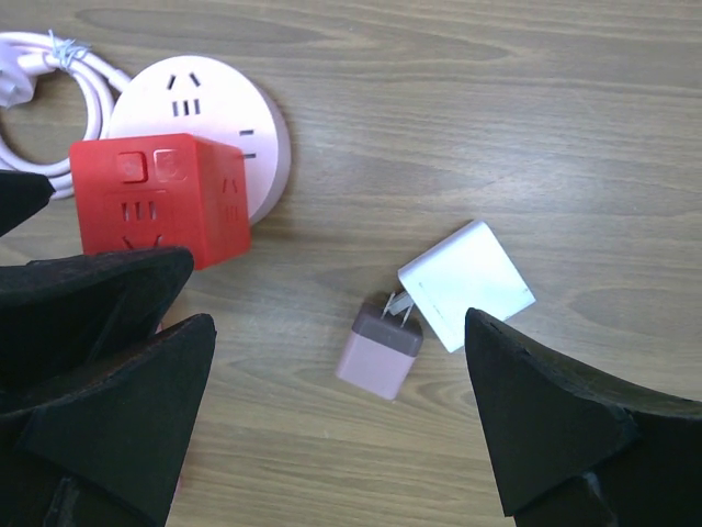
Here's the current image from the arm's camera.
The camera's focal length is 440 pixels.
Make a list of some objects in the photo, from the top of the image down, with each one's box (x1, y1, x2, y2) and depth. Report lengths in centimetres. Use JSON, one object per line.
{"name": "white round power strip", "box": [107, 56, 291, 224], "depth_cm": 23.5}
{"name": "white square charger", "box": [389, 221, 535, 352], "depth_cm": 23.4}
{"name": "purple plug adapter", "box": [336, 303, 423, 400], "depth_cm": 25.1}

